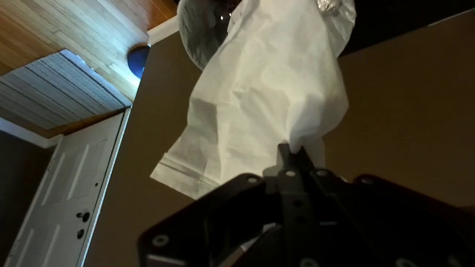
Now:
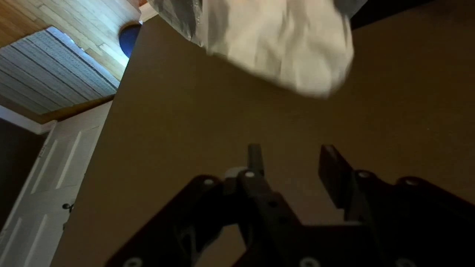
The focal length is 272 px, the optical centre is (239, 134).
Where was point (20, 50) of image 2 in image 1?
[33, 70]
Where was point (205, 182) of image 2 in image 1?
on the gripper
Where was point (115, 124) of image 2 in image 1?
[133, 138]
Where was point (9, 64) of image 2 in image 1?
[22, 83]
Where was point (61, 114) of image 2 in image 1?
[67, 128]
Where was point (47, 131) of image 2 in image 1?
[54, 145]
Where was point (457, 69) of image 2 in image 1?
[413, 92]
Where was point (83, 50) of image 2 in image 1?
[93, 69]
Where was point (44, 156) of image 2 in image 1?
[53, 169]
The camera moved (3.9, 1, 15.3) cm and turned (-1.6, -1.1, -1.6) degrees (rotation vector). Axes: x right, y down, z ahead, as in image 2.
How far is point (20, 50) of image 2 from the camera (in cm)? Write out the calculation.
In image 1: (33, 70)
Lens distortion: small
With the camera's turn undone = (33, 70) rotated by (1.6, 1.1, 1.6) degrees = (42, 57)
Shift in x = 42 - 20 = 22 px
Pixels from centre = 42 - 239 = -197 px
Depth = (focal length × move right - pixels from centre × move ahead) / shift = (272 × 3.9 - (-197) × 15.3) / 22 = (1060.8 - (-3014.1)) / 22 = 4074.9 / 22 = 185.2 cm
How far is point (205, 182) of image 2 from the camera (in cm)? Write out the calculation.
In image 1: it moves with the camera, so can't triangulate
Depth ≈ 11.7 cm
